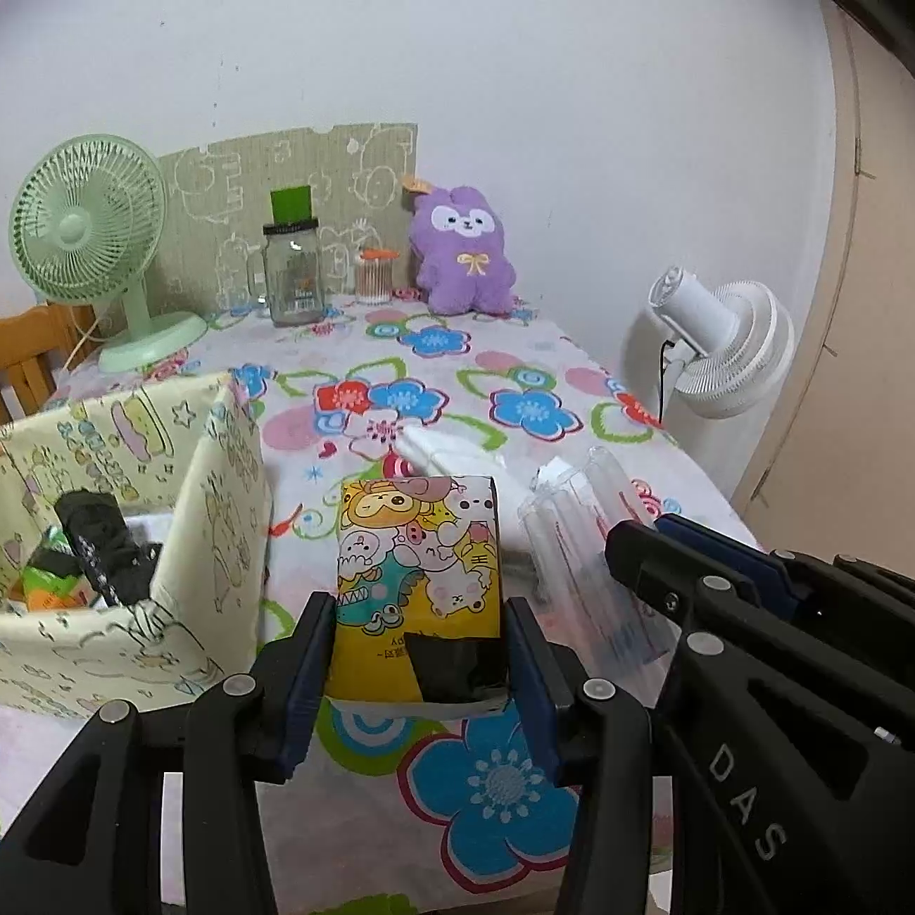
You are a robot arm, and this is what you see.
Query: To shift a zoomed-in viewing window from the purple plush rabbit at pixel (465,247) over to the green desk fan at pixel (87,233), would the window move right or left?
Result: Left.
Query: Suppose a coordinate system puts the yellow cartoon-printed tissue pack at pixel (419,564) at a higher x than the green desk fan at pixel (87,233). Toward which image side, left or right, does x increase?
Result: Right.
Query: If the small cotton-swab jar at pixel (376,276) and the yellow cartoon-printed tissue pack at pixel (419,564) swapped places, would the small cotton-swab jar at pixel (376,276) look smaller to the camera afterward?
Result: No.
